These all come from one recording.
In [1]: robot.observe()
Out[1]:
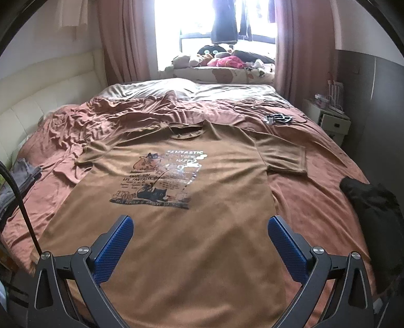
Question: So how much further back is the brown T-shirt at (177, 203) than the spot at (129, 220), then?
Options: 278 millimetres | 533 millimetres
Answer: 278 millimetres

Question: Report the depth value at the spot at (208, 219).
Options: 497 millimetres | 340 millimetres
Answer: 340 millimetres

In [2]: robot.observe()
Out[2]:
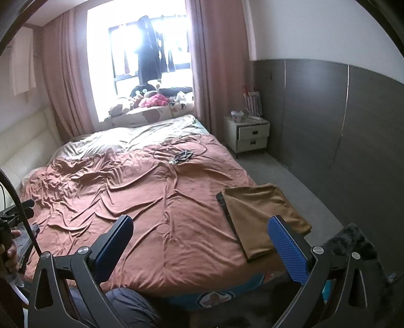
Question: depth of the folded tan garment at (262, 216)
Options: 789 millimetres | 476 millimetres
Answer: 476 millimetres

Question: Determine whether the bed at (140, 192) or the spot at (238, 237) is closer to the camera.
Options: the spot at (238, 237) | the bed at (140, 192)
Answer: the spot at (238, 237)

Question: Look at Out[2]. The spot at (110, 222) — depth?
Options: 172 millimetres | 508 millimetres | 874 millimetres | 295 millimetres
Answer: 508 millimetres

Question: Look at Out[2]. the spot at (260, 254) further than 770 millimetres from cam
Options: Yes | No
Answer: No

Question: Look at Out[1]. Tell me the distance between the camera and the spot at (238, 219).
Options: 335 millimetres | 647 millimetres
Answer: 335 millimetres

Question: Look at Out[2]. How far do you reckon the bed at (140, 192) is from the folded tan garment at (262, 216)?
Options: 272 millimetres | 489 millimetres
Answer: 489 millimetres

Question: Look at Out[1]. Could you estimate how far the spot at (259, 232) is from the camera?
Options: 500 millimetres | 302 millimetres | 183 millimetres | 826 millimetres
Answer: 302 millimetres

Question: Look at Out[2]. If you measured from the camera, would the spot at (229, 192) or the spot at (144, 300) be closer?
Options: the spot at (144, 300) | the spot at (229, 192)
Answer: the spot at (144, 300)

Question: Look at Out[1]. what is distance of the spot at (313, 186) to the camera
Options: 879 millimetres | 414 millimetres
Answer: 414 millimetres

